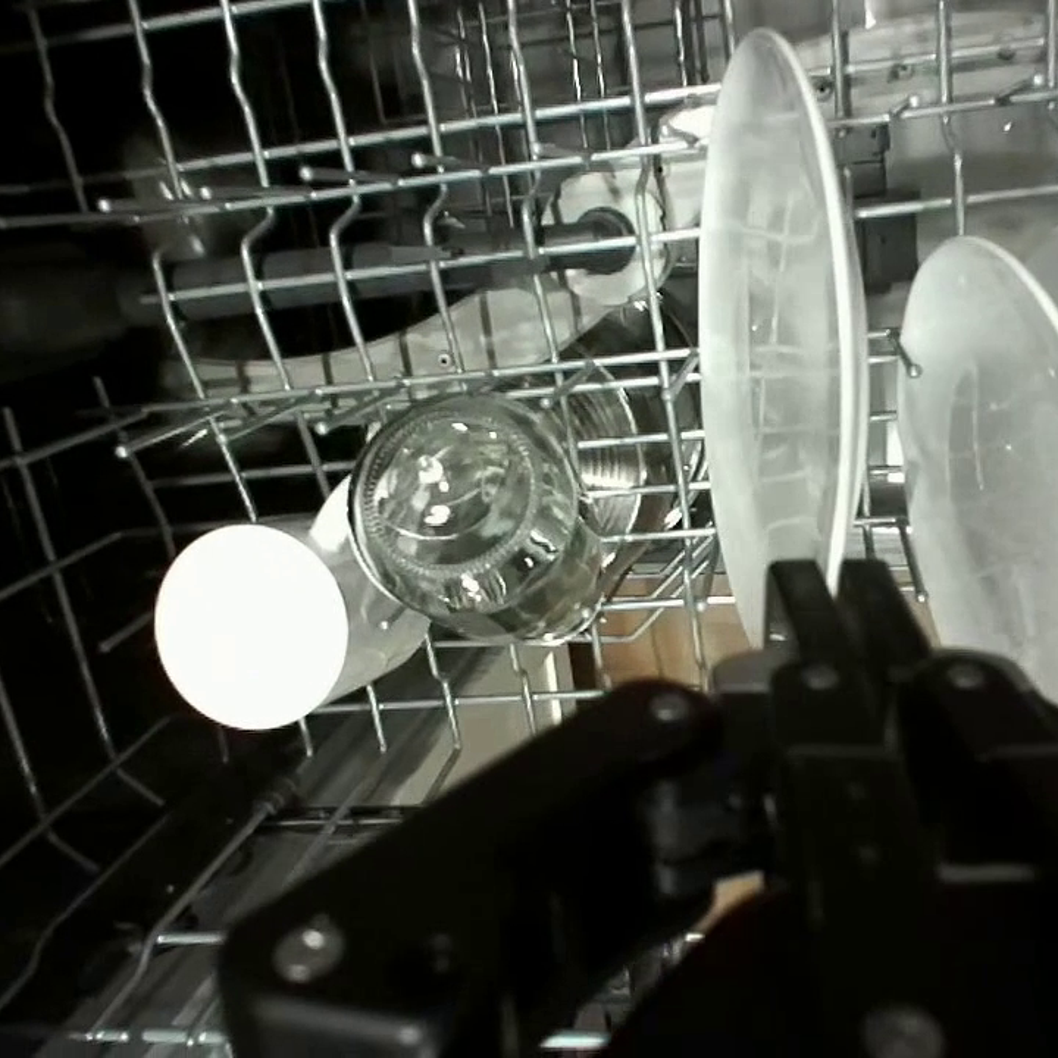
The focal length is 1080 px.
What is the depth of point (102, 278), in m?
0.472
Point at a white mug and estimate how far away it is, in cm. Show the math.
Position in the image: (250, 628)
Edge pixels: (233, 525), (326, 702)
Span in pixels = sqrt((326 - 233)^2 + (702 - 525)^2) = 200 px
True span: about 7.8 cm
Depth = focal length * true span / span in pixels = 1080 * 7.8 / 200 = 42.1 cm
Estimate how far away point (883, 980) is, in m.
0.073
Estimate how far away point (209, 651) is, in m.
0.426
